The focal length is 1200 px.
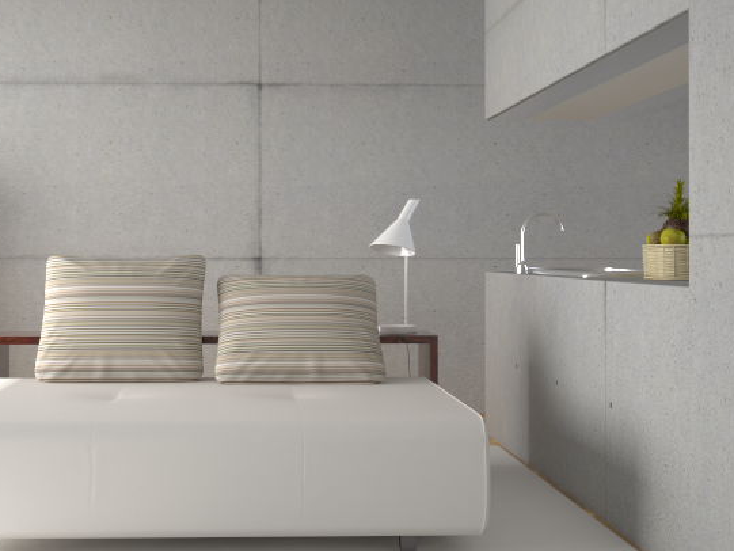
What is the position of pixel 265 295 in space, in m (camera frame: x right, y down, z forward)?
(-0.50, 0.10, 5.81)

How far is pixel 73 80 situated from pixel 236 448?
4.58 metres

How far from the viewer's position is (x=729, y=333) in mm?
3838

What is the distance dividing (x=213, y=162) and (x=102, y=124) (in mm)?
816

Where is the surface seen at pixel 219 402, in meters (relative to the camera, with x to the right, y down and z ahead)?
(-0.61, 0.52, 4.88)

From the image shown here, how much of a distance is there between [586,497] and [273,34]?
427 centimetres

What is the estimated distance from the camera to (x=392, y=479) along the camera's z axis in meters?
4.43

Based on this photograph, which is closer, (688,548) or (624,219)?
(688,548)

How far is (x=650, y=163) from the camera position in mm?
8620

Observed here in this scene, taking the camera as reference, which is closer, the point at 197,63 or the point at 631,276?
the point at 631,276

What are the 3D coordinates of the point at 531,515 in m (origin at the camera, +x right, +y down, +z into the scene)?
(0.70, 1.03, 5.26)

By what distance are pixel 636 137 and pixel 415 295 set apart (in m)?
1.92

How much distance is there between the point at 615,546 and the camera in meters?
4.72

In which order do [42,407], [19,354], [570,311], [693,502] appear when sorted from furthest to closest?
[19,354] > [570,311] > [42,407] > [693,502]

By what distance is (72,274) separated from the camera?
19.0 ft

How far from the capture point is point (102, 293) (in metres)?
5.71

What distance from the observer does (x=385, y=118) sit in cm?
842

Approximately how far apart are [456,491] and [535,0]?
115 inches

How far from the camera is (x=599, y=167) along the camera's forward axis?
8.58m

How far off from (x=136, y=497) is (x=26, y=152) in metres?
4.44

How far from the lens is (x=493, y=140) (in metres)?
8.50

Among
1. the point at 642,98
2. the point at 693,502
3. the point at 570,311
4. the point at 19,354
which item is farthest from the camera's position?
the point at 19,354
